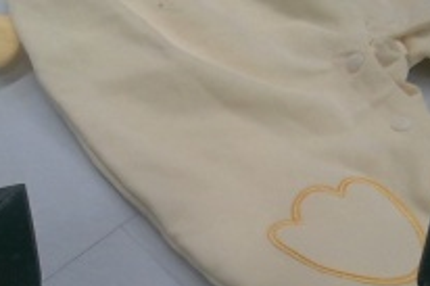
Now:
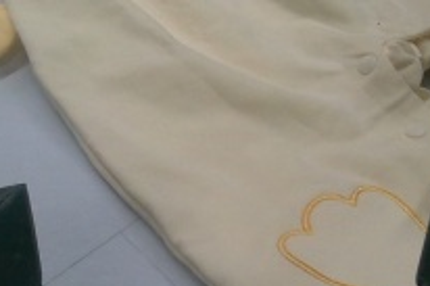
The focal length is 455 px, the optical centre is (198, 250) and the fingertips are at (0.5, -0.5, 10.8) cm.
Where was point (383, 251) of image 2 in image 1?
[368, 238]
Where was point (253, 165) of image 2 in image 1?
[246, 161]
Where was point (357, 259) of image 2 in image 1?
[344, 246]
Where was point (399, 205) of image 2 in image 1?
[385, 195]
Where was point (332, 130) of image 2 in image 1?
[321, 125]
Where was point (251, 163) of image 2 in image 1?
[244, 159]
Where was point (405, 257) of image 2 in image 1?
[389, 243]
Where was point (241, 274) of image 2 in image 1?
[233, 262]
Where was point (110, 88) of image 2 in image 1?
[109, 91]
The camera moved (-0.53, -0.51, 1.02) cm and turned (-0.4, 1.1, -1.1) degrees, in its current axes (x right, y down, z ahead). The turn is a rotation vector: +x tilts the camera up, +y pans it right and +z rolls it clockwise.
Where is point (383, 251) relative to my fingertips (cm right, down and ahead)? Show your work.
In image 1: (368, 238)
Lens distortion: small
With the camera's turn undone = (368, 238) rotated by (0.4, -1.1, 1.1) degrees = (358, 238)
Disparity in x = 358 - 383 = -25 px
Pixels from centre = 358 - 198 = 160 px
Depth = (focal length * move right - pixels from centre * move ahead) / disparity = (455 * (-0.53) - 160 * 1.02) / (-25) = (-241.15 - 163.2) / (-25) = -404.35 / (-25) = 16.2 cm
Right of the camera = (x - centre x) * depth / focal length = (383 - 198) * 16.2 / 455 = 6.6 cm
Down from the camera = (y - centre y) * depth / focal length = (251 - 250) * 16.2 / 455 = 0.0 cm
Offset = (right, down, depth) - fingertips = (6.6, 0.0, 16.2) - (0.5, -0.5, 10.8) = (6.1, 0.5, 5.4) cm
Would the fingertips close on that exact spot? no
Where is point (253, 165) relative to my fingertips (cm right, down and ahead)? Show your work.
In image 1: (246, 161)
Lens distortion: small
With the camera's turn undone = (246, 161) rotated by (0.4, -1.1, 1.1) degrees = (239, 159)
Disparity in x = 239 - 253 = -14 px
Pixels from centre = 239 - 198 = 41 px
Depth = (focal length * move right - pixels from centre * move ahead) / disparity = (455 * (-0.53) - 41 * 1.02) / (-14) = (-241.15 - 41.82) / (-14) = -282.97 / (-14) = 20.2 cm
Right of the camera = (x - centre x) * depth / focal length = (253 - 198) * 20.2 / 455 = 2.4 cm
Down from the camera = (y - centre y) * depth / focal length = (165 - 250) * 20.2 / 455 = -3.8 cm
Offset = (right, down, depth) - fingertips = (2.4, -3.8, 20.2) - (0.5, -0.5, 10.8) = (1.9, -3.3, 9.4) cm
Would the fingertips close on that exact spot? no
